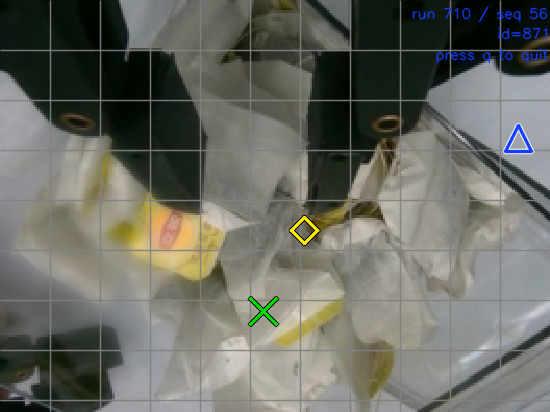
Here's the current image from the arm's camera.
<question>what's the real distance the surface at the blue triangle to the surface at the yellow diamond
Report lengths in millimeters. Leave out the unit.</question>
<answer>124</answer>
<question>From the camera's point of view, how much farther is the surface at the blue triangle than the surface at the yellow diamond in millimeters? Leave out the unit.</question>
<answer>39</answer>
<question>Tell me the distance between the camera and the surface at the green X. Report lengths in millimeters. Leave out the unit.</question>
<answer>137</answer>
